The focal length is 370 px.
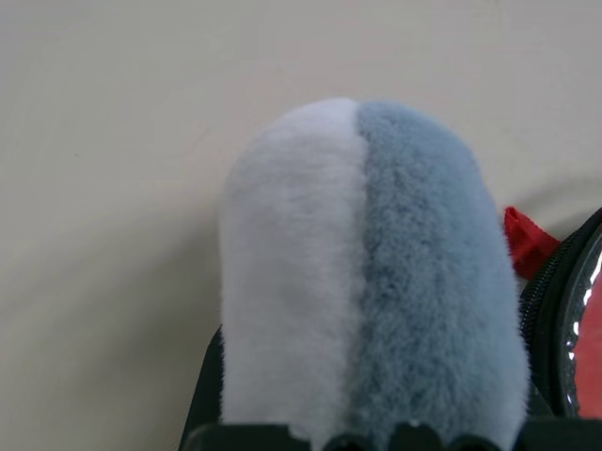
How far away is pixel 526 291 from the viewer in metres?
0.106

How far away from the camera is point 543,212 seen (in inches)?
6.36

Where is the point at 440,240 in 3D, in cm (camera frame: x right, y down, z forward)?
(1.9, 0.2, 4.9)

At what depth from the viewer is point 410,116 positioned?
6.1 cm

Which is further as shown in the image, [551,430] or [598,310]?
[598,310]

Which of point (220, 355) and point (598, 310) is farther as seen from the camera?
point (598, 310)

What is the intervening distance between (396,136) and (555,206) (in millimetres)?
146

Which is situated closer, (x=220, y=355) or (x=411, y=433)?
(x=411, y=433)

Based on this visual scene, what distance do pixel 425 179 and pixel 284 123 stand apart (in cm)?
2.6

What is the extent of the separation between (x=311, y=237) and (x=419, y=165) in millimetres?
19

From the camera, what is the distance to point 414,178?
53 mm

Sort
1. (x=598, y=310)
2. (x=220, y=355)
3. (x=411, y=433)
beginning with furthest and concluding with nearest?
(x=598, y=310), (x=220, y=355), (x=411, y=433)

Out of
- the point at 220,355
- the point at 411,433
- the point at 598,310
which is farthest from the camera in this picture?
the point at 598,310

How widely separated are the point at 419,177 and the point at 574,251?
8.2 cm

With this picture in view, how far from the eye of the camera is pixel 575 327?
0.098 meters

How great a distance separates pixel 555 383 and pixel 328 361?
0.259ft

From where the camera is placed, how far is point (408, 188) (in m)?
0.052

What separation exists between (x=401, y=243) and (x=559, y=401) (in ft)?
0.254

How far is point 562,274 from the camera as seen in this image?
10.3 cm

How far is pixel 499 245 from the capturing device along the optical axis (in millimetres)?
57

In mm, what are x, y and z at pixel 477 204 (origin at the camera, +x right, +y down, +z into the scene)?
(27, -4, 56)

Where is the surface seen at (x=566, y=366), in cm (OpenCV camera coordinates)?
(6.8, 3.6, 9.4)

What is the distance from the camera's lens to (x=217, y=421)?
53 mm
